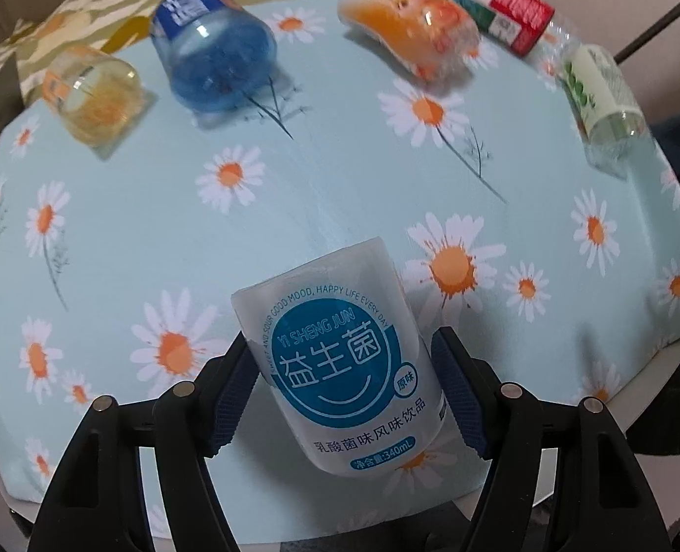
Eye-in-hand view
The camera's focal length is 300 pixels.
**Question:** quick check: the point at 597,240 or the point at 358,489 closer to cam?
**Answer:** the point at 358,489

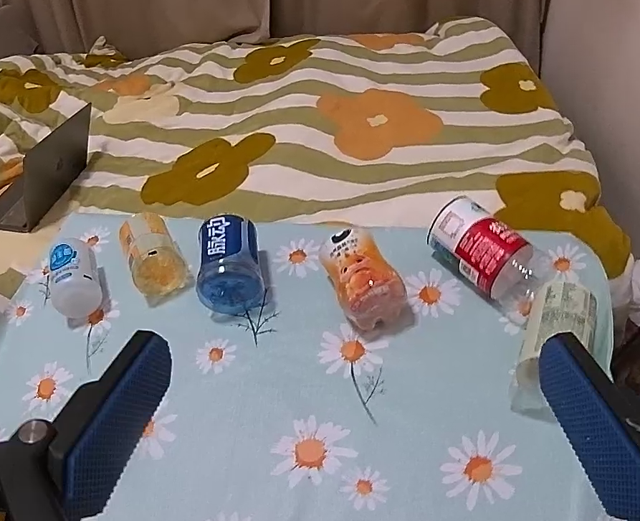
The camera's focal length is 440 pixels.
**Question:** quick check: the point at 527,181 or the point at 175,165 closer to cam?
**Answer:** the point at 527,181

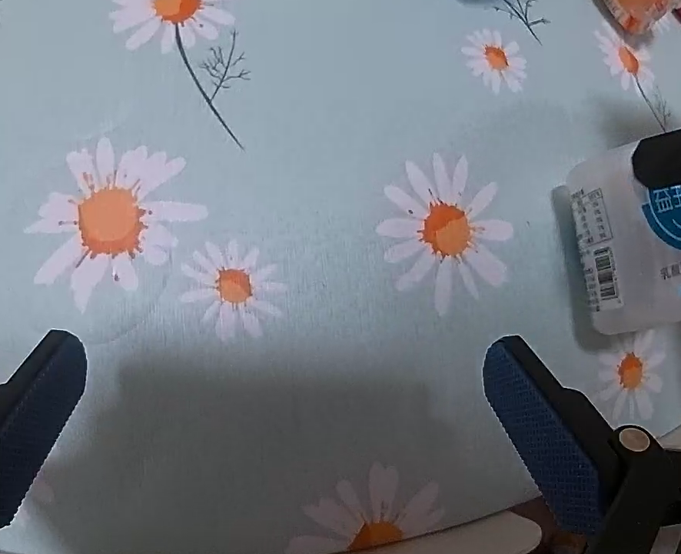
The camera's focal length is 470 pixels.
**Question:** quick check: the point at 62,522 or the point at 243,31 closer to cam?
**Answer:** the point at 62,522

